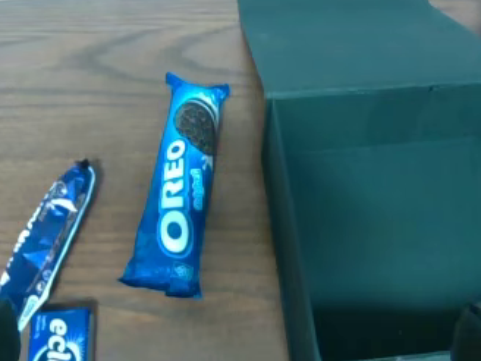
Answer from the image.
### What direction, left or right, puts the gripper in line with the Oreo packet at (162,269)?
Left.

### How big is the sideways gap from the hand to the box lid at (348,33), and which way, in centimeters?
11 cm to the right.

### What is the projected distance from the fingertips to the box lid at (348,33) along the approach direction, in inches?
About 15 in.

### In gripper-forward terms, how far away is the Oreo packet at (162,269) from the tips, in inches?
About 7 in.

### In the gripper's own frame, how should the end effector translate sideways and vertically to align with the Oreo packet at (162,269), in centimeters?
5 cm to the left and 14 cm down.

